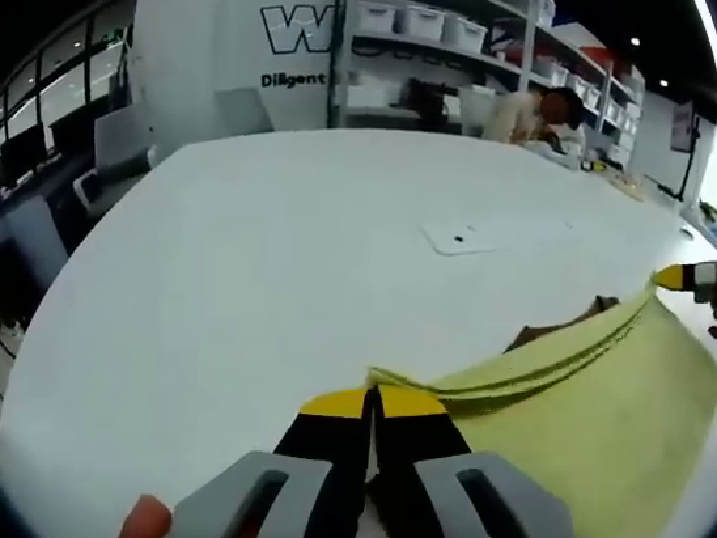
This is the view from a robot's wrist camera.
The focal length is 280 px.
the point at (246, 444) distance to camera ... 11.3 centimeters
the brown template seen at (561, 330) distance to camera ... 15.5 centimeters
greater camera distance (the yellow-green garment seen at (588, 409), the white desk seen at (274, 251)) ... The white desk
